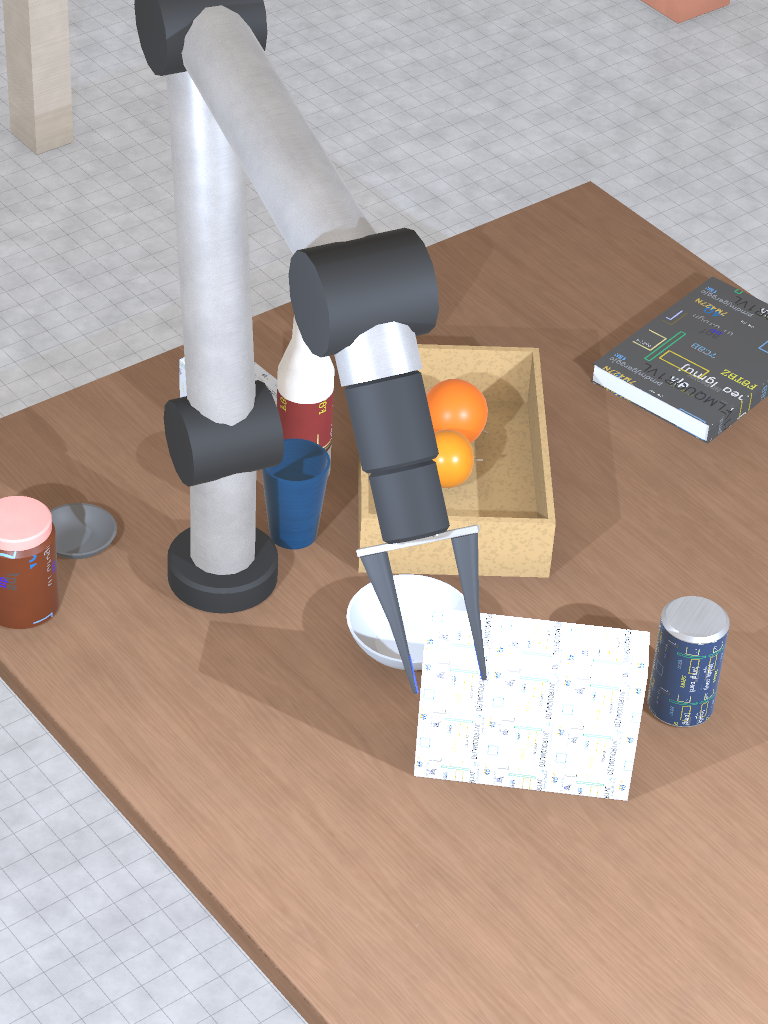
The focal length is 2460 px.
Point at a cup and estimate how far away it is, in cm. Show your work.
Pixel: (296, 493)
Endpoints: (281, 546), (300, 439)
Apparent size = sqrt((300 - 281)^2 + (546 - 439)^2) = 109 px
Physical size: about 11.5 cm
Depth = focal length * physical size / apparent size = 2460 * 11.5 / 109 = 259.5 cm
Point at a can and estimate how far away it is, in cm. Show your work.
Pixel: (688, 661)
Endpoints: (675, 725), (699, 597)
Apparent size = sqrt((699 - 675)^2 + (725 - 597)^2) = 130 px
Physical size: about 13.3 cm
Depth = focal length * physical size / apparent size = 2460 * 13.3 / 130 = 251.7 cm
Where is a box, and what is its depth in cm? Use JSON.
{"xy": [531, 704], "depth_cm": 227.0}
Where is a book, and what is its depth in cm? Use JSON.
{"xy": [695, 361], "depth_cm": 282.9}
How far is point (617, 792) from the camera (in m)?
2.332
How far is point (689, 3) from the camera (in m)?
5.367
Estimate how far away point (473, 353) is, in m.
2.748
